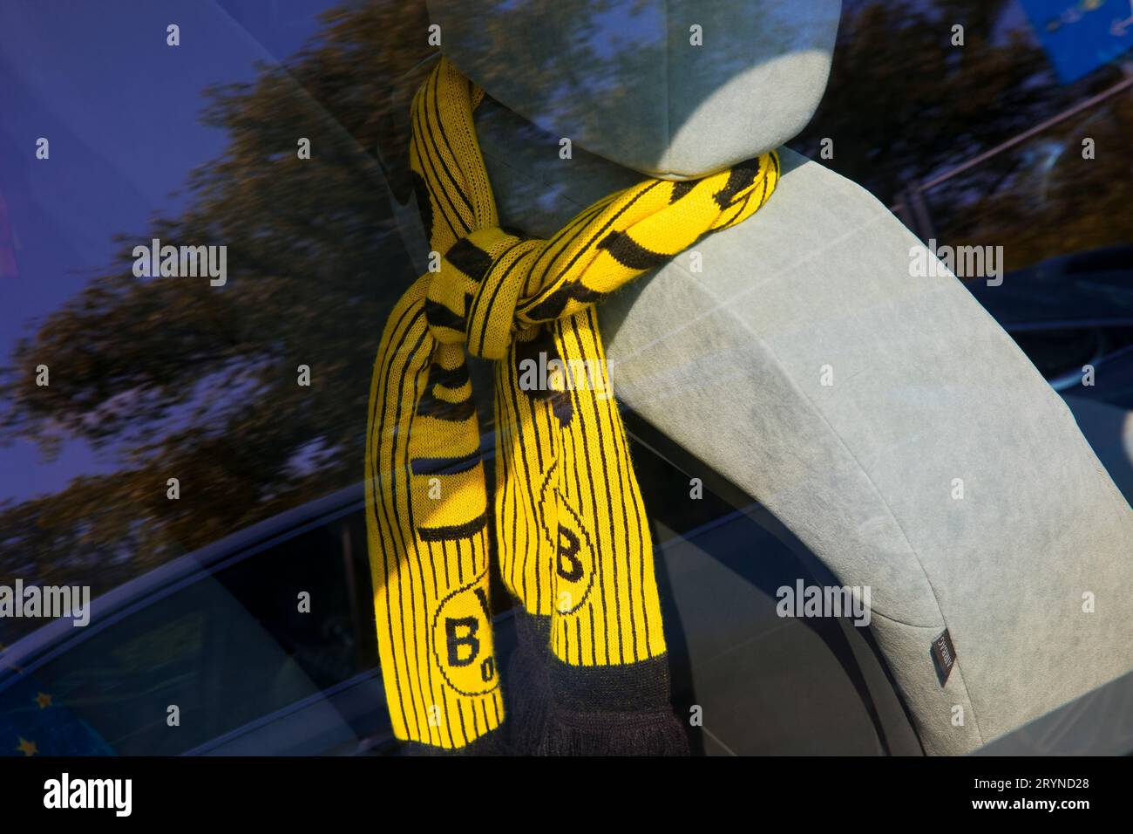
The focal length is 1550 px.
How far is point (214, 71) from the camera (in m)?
1.262
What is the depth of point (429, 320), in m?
1.371
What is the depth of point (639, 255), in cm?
131.0
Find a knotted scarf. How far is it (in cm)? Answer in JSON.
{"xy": [536, 438], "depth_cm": 140.9}
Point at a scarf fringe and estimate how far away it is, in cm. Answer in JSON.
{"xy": [614, 734], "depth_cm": 140.3}
